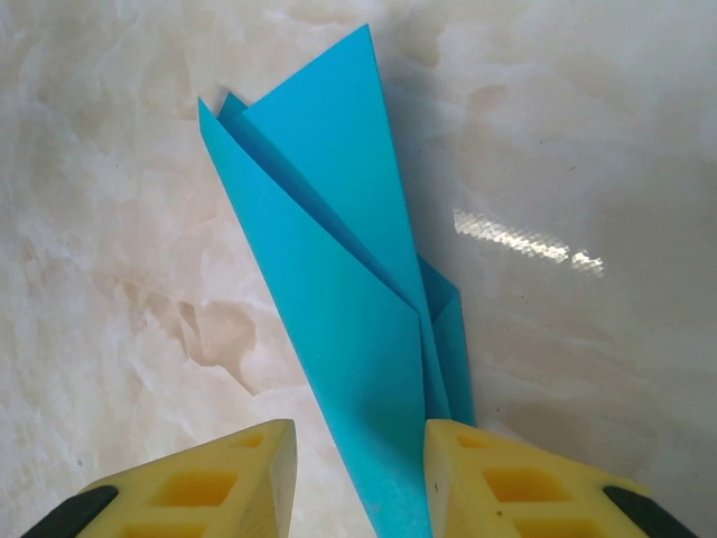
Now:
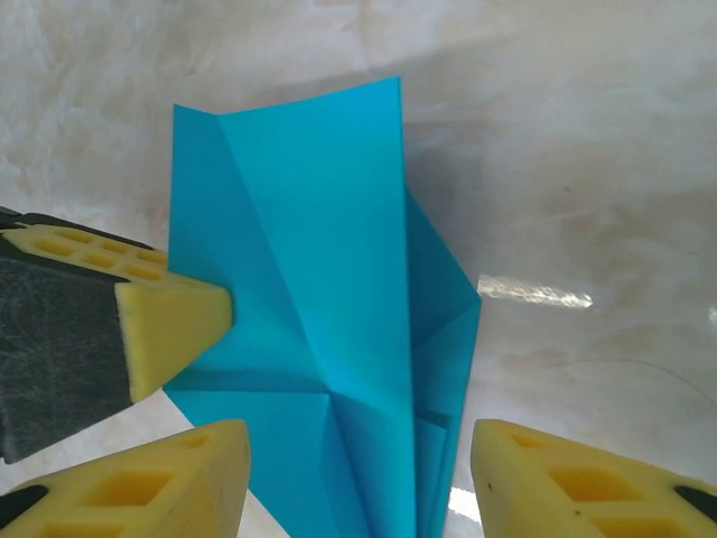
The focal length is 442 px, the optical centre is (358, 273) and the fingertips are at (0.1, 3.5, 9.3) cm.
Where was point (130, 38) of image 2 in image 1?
[110, 29]
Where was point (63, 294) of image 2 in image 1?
out of view
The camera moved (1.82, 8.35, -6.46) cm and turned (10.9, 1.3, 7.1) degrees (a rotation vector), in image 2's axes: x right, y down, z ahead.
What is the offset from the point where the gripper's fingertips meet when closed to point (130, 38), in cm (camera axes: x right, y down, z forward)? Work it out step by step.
Same point in image 1: (110, 29)
Lens distortion: small
Without the rotation = (110, 29) rotated by (-10.9, -1.3, -7.1) degrees = (94, 157)
Parallax in y = 157 - 38 = 119 px
Pixels from centre = 157 - 273 = -116 px
Depth = (focal length · move down - pixels from centre · move ahead) / parallax = (442 · 8.35 - (-116) · (-6.46)) / 119 = (3690.7 - 749.36) / 119 = 2941.34 / 119 = 24.7 cm
Right of the camera ≈ -13.0 cm
Down from the camera ≈ -13.3 cm
From the fingertips = (right, down, depth) - fingertips = (-13.0, -13.3, 24.7) - (0.1, 3.5, 9.3) = (-13.1, -16.8, 15.4) cm
If I closed now, would that point be between the fingertips? no
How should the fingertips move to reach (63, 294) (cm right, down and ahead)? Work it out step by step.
Same point in image 1: out of view, so can't triangulate
Estimated depth ≈ 10.0 cm
Right of the camera = (x - centre x) · depth / focal length = (63 - 358) · 10.0 / 442 = -6.7 cm
Down from the camera = (y - centre y) · depth / focal length = (294 - 273) · 10.0 / 442 = 0.5 cm
From the fingertips = (right, down, depth) - fingertips = (-6.7, 0.5, 10.0) - (0.1, 3.5, 9.3) = (-6.8, -3.0, 0.7) cm
If I closed now, would that point be between the fingertips? no
